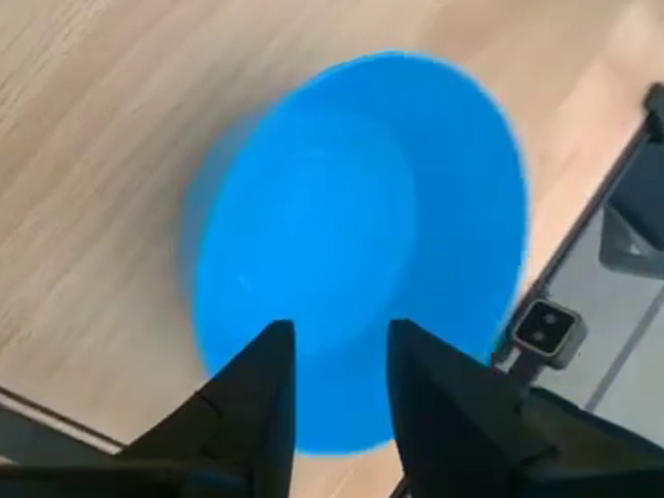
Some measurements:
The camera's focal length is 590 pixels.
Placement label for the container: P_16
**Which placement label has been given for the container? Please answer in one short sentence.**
The placement label given for the container is P_16.

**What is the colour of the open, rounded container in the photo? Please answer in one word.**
Blue

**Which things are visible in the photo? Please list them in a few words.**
Bowl, wooden surface, gripper fingers, dark frame

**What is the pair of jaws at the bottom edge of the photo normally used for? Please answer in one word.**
Gripping

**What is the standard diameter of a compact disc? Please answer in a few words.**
About 12 centimetres

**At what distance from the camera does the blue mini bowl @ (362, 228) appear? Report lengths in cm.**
21.2

